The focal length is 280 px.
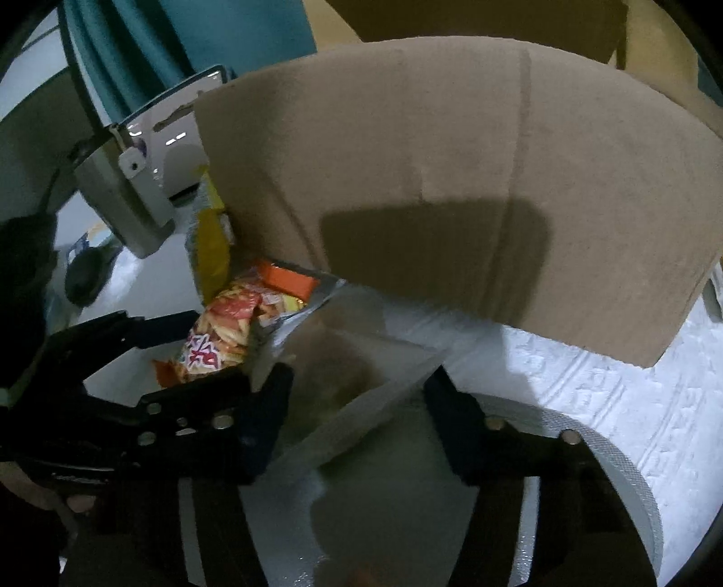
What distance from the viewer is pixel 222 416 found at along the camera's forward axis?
0.075m

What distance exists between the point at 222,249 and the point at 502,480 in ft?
0.538

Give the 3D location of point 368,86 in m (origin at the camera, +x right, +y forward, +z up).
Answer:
(0.003, 0.072, 0.067)

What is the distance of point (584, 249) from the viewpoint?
0.072m

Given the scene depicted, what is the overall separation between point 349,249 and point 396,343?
54mm

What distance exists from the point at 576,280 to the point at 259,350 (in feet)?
0.477

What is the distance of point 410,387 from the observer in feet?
0.399

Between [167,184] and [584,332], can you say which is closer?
[584,332]

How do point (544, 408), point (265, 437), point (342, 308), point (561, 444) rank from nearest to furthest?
point (561, 444)
point (265, 437)
point (544, 408)
point (342, 308)

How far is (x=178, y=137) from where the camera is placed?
0.905 feet

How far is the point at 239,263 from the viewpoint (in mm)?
167

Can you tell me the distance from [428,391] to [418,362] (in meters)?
0.026

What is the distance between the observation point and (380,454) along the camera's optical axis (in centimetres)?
11.2

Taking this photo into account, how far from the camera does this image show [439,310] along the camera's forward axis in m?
0.150

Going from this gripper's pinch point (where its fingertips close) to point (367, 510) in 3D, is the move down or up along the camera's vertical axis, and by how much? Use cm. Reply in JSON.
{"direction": "down", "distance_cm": 5.9}

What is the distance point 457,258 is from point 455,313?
0.054m

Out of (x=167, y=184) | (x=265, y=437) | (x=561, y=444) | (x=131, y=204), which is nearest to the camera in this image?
(x=561, y=444)

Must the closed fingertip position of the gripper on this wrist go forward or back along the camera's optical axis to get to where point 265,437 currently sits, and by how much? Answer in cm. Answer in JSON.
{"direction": "back", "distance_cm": 4.8}

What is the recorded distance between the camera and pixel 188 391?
0.310 feet

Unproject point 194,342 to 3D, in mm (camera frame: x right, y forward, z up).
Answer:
(-84, 124, -24)

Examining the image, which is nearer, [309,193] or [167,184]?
[309,193]

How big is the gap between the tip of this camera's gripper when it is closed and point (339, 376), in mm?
11

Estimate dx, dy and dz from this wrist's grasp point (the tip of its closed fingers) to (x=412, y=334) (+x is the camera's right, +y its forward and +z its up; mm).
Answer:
(27, 17, 16)

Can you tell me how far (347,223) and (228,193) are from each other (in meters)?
0.078

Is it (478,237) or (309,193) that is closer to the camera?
(478,237)

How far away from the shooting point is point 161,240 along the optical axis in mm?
263

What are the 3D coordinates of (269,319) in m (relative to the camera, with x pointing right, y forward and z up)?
(-0.045, 0.136, -0.012)
